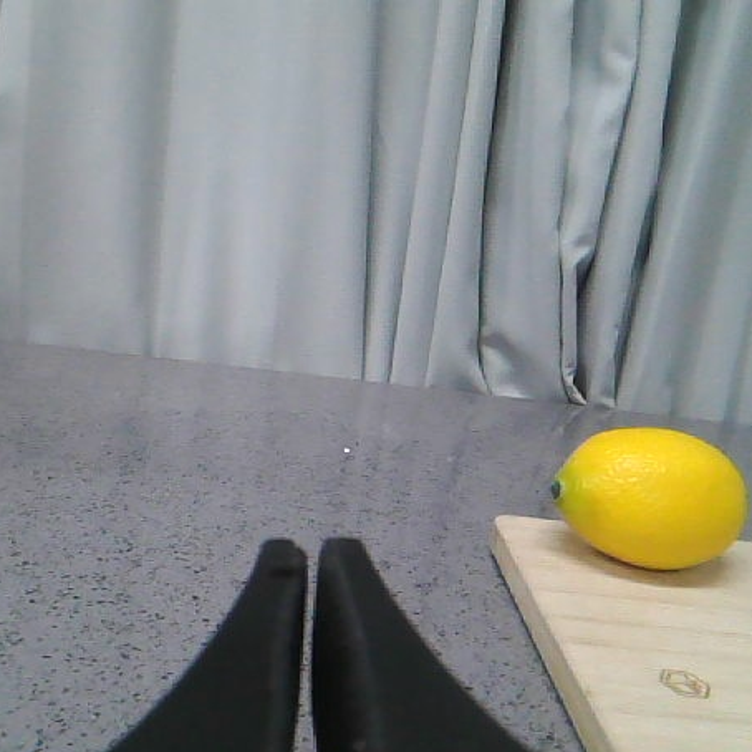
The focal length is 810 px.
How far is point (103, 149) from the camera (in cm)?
70.6
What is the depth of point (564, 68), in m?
0.68
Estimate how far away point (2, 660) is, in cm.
29.7
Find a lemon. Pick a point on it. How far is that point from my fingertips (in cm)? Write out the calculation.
Where the fingertips would meet: at (311, 596), depth ≈ 11.6 cm
Lemon: at (653, 496), depth ≈ 35.9 cm
Ahead = object depth - fingertip depth = 35.9 - 11.6 = 24.3 cm
Right of the fingertips ≈ 14.9 cm
Down from the fingertips ≈ 2.5 cm
Straight-line distance = √(ahead² + right² + down²) = √(24.3² + 14.9² + 2.5²) = 28.6 cm
